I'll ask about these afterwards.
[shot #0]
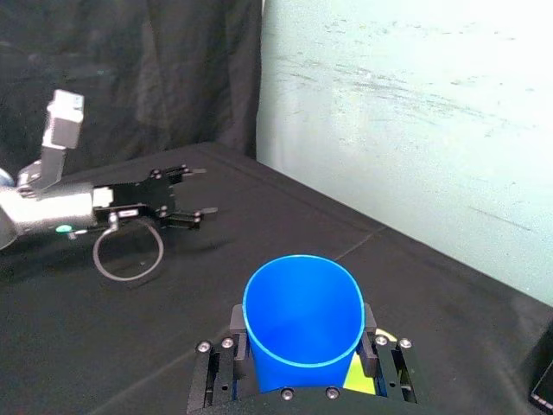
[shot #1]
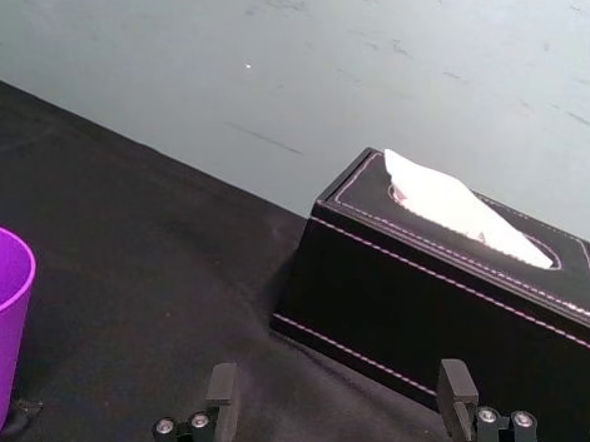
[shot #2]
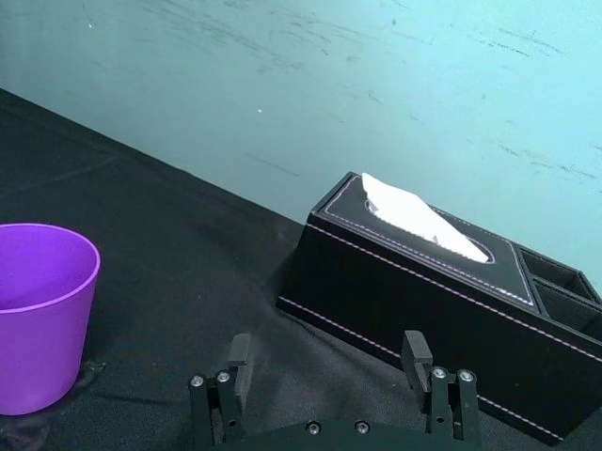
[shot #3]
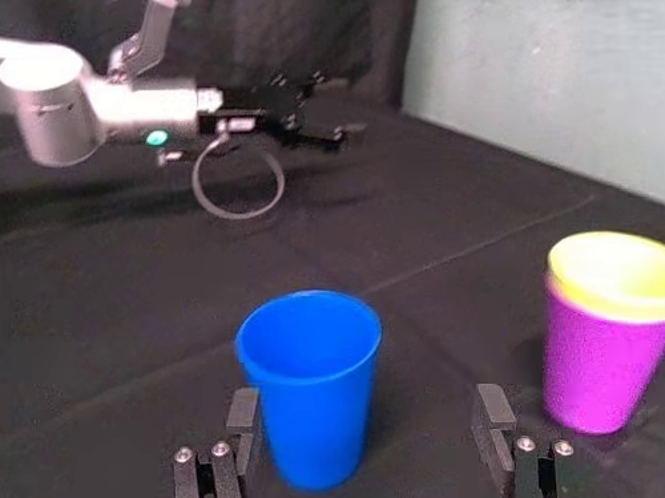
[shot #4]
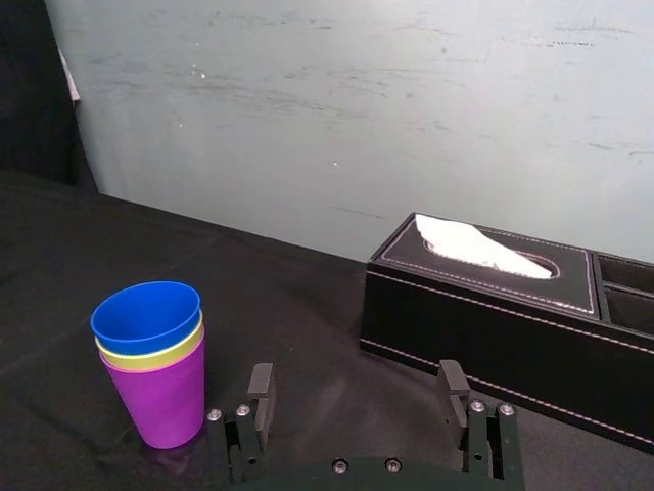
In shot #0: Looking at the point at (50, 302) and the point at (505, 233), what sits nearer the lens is the point at (50, 302).
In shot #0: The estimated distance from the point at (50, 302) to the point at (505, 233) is 31.0 inches.
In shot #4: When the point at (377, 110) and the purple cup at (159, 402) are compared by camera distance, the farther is the point at (377, 110).
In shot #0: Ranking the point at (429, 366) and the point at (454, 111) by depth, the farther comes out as the point at (454, 111).
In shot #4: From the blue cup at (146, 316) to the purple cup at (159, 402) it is 2.5 inches.
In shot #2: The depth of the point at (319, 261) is 11.1 inches.
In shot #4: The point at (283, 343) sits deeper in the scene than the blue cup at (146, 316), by 3.9 inches.
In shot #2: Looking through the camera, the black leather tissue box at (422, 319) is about 10.7 inches away.
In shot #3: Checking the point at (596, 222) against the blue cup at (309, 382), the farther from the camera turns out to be the point at (596, 222).
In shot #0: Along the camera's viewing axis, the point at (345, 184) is 39.0 inches out.
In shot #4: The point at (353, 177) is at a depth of 30.1 inches.
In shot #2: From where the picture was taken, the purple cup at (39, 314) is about 5.8 inches away.
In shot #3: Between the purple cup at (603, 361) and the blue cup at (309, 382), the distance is 5.6 inches.
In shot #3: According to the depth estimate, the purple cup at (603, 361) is 9.7 inches from the camera.
